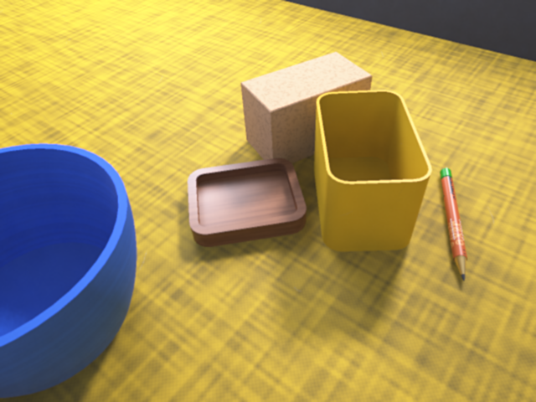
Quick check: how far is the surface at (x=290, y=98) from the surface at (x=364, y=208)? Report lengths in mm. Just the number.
113
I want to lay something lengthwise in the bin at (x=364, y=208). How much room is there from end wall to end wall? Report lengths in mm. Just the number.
98
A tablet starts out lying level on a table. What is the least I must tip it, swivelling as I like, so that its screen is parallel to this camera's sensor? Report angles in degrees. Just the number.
44
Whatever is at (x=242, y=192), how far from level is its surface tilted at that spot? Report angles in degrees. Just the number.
0
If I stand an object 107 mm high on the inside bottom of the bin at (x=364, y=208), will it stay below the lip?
No
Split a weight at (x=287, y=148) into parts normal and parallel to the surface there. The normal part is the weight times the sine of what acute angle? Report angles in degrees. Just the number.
0
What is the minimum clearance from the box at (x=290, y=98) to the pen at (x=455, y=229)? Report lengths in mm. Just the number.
78
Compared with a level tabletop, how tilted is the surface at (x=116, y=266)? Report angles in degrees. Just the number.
85
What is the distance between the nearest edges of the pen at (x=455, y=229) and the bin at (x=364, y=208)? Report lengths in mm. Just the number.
26
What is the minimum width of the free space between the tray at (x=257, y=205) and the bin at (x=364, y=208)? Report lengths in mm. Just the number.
11
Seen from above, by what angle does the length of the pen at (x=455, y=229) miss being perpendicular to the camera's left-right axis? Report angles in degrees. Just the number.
13
